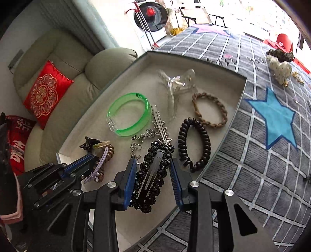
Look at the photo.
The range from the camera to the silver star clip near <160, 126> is 0.16 metres.
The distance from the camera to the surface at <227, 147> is 0.13 metres.
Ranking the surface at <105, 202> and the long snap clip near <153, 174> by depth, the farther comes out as the long snap clip near <153, 174>.
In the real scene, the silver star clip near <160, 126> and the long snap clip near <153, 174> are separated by 0.07 metres, point to point.
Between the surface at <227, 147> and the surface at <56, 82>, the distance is 0.92 metres.
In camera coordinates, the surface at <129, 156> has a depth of 0.16 metres.
